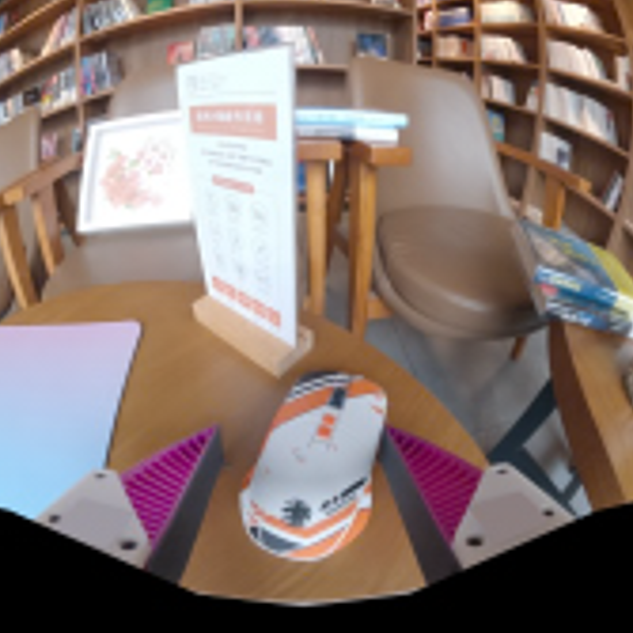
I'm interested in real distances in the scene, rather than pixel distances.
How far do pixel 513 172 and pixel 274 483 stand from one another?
2.769 m

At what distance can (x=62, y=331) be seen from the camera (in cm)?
25.4

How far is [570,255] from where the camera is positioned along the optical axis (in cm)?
32.4

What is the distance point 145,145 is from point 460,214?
2.597 ft

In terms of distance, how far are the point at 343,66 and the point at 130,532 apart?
1.778m

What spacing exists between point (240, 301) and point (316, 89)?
5.787 ft

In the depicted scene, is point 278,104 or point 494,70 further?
point 494,70

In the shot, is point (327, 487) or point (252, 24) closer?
point (327, 487)

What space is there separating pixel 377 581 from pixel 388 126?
0.551 meters

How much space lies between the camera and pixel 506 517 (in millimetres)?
70

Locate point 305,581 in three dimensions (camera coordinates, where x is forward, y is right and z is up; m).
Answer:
(0.131, -0.004, -0.139)

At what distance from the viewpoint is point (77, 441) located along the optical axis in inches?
6.88

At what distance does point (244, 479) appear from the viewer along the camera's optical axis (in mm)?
178

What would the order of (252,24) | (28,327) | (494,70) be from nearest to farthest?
(28,327)
(252,24)
(494,70)

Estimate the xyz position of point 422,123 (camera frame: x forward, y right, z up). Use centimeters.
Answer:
(72.1, 28.0, 49.5)

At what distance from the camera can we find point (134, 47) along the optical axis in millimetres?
1130

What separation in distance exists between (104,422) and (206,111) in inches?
8.67

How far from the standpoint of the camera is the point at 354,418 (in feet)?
0.483

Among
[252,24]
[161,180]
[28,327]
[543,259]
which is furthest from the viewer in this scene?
[252,24]

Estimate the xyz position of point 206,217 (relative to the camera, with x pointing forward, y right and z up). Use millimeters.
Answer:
(224, -79, 71)

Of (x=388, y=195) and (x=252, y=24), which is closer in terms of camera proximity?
(x=388, y=195)

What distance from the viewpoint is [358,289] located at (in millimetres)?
630

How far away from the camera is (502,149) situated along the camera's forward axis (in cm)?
80.5
